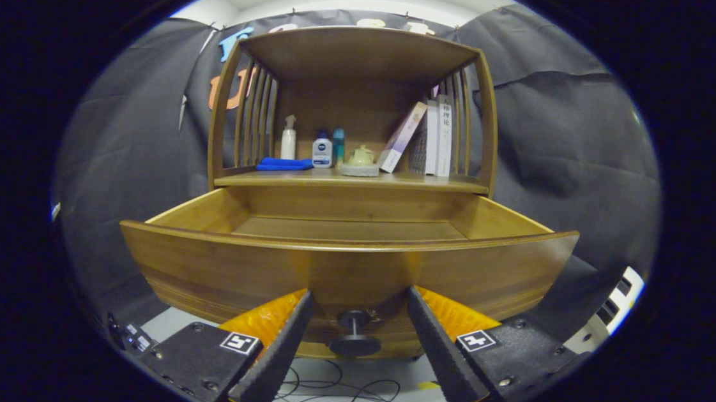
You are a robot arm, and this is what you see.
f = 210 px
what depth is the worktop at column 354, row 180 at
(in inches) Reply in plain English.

From the lens, the worktop at column 354, row 180 is about 13.0 in away.

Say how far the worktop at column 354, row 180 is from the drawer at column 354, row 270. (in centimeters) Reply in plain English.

The vector from the worktop at column 354, row 180 to the drawer at column 354, row 270 has a length of 22.4 cm.

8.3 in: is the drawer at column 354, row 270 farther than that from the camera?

no

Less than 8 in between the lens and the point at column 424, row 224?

no

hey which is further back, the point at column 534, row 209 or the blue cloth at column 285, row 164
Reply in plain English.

Between the blue cloth at column 285, row 164 and the point at column 534, row 209, the one that lies farther from the camera is the point at column 534, row 209.

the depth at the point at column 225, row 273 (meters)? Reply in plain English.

The point at column 225, row 273 lies at roughly 0.122 m from the camera.

